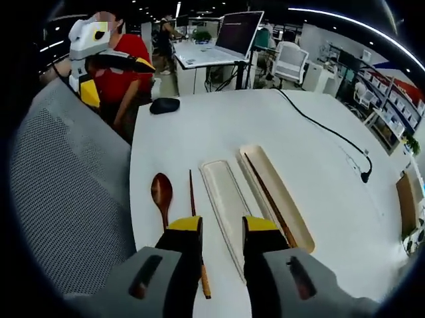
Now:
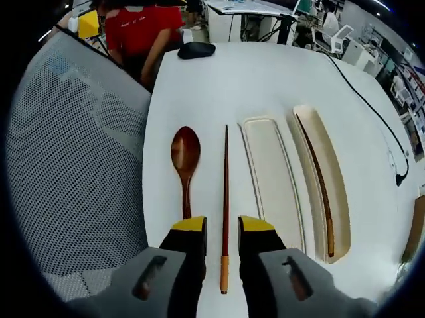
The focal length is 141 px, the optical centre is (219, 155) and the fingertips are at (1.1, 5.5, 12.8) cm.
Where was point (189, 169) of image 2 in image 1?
[166, 204]
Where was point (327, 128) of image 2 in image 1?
[270, 159]
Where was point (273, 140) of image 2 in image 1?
[226, 177]
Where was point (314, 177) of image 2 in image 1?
[264, 200]
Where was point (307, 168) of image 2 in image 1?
[258, 194]
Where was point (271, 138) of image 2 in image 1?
[225, 175]
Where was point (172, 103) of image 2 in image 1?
[148, 154]
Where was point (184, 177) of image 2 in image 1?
[162, 209]
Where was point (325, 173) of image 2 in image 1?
[274, 195]
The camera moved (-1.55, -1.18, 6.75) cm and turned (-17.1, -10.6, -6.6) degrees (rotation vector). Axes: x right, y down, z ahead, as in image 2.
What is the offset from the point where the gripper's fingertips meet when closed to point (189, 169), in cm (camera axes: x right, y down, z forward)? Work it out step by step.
In image 1: (166, 204)
Lens distortion: too large to triangulate
Depth by eye: about 17.0 cm
Right of the camera = (x - centre x) * depth / focal length = (189 - 219) * 17.0 / 141 = -3.6 cm
Down from the camera = (y - centre y) * depth / focal length = (169 - 155) * 17.0 / 141 = 1.7 cm
From the fingertips = (right, down, depth) - fingertips = (-3.6, 1.7, 17.0) - (1.1, 5.5, 12.8) = (-4.7, -3.8, 4.2) cm
If I closed now, would that point be between the fingertips? no
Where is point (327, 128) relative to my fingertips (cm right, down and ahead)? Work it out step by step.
In image 1: (270, 159)
Lens distortion: too large to triangulate
Depth by eye: about 19.9 cm
Right of the camera: about 19.7 cm
Down from the camera: about -4.9 cm
From the fingertips = (right, down, depth) - fingertips = (19.7, -4.9, 19.9) - (1.1, 5.5, 12.8) = (18.6, -10.4, 7.1) cm
If I closed now, would that point be between the fingertips? no
